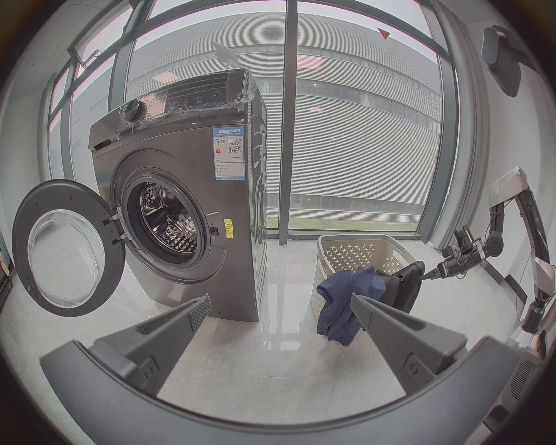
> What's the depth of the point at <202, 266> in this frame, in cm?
That's 44.2 centimetres.
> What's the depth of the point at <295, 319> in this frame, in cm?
That's 61.2 centimetres.
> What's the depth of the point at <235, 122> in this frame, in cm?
That's 26.0 centimetres.
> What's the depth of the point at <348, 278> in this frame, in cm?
That's 36.7 centimetres.
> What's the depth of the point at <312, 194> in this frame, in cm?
That's 115.4 centimetres.
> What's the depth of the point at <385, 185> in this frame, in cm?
That's 109.8 centimetres.
